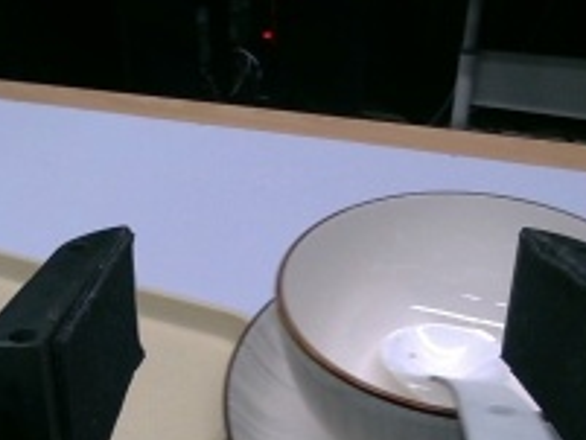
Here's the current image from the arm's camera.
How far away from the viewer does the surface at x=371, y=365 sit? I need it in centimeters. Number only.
21.7
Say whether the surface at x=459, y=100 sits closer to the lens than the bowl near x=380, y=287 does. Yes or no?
No
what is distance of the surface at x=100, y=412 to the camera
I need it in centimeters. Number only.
8.1
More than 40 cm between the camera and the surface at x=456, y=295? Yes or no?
No
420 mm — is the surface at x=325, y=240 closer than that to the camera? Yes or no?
Yes
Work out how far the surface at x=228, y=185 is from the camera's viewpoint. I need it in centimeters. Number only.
41.6
